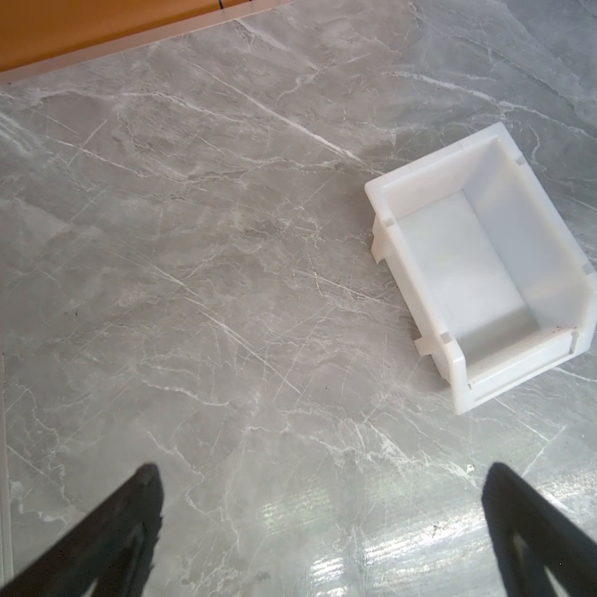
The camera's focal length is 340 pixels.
the white bin at 494,274 lateral offset from the fingertips (centimetres; positive means right) = +15.8
approach-axis distance from fingertips to the white bin at 494,274 (centimetres) = 22.9
